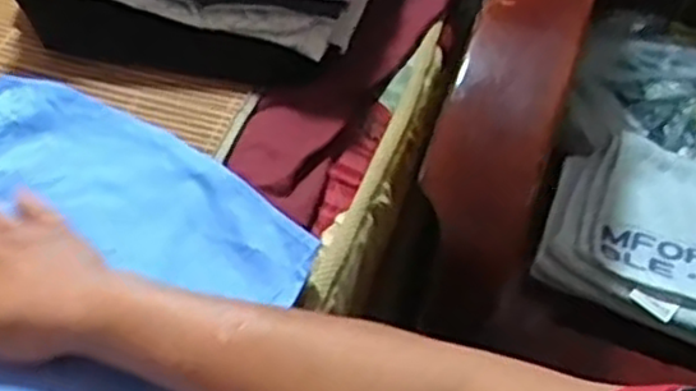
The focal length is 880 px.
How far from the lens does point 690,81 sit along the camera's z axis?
2.932ft

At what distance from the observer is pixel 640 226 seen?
2.424ft

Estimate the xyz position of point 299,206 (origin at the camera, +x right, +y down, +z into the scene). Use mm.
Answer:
(-35, 8, 622)

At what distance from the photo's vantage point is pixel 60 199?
59.9cm

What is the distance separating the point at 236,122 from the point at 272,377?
0.843ft

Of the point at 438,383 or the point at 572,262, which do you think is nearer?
the point at 438,383

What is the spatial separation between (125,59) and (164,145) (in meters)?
0.121

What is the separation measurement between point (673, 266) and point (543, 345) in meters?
0.123

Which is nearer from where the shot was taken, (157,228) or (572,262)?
(157,228)

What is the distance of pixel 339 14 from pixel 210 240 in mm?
210

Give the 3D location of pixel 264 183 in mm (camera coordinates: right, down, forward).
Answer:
(-59, -9, 618)

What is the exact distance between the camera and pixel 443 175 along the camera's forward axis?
0.544 metres

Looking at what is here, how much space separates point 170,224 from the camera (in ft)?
1.925

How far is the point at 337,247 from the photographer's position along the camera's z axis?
61.6 cm

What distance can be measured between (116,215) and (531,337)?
0.336 metres

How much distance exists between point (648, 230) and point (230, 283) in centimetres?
36.9

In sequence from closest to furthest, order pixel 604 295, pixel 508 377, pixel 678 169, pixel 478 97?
pixel 508 377, pixel 478 97, pixel 604 295, pixel 678 169

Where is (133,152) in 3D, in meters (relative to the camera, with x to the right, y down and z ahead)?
(-0.153, -0.030, 0.619)

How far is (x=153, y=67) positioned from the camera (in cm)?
69.8

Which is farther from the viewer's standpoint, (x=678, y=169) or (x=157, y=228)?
(x=678, y=169)

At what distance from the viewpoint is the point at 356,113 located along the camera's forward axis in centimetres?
70.0

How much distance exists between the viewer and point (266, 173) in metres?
0.622

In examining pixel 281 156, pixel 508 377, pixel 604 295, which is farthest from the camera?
pixel 604 295
